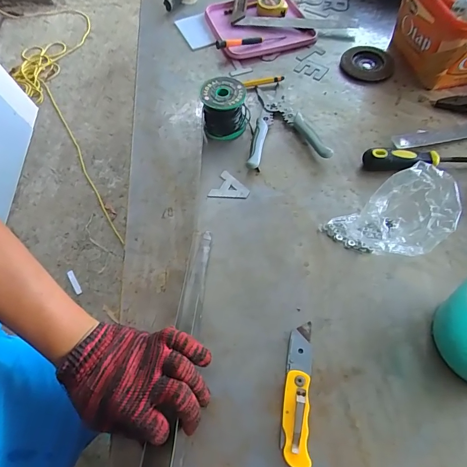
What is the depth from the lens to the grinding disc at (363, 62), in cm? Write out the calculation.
Edges: (339, 64), (394, 64)
Actual size parallel to the image plane: about 10.2 cm
Size in pixels = 394 - 339 = 55 px
Focal length: about 360 px
Depth = focal length * actual size / size in pixels = 360 * 10.2 / 55 = 66.8 cm
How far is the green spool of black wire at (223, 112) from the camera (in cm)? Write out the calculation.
Edges: (223, 76), (223, 140)
Actual size parallel to the image plane: about 10.1 cm
Size in pixels = 140 - 76 = 64 px
Depth = focal length * actual size / size in pixels = 360 * 10.1 / 64 = 56.8 cm
